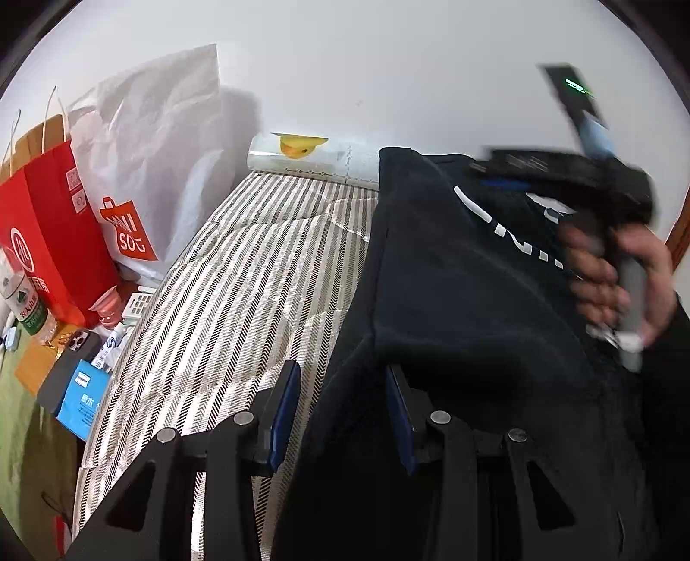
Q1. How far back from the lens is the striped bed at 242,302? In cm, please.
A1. Maybe 15 centimeters.

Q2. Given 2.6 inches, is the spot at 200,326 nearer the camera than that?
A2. No

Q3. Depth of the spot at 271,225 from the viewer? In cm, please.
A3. Around 21 centimeters.

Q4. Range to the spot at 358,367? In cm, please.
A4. Roughly 11 centimeters.

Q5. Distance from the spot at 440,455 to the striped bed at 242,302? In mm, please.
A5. Somewhere around 132 millimeters.

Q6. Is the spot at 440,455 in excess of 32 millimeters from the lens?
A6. Yes

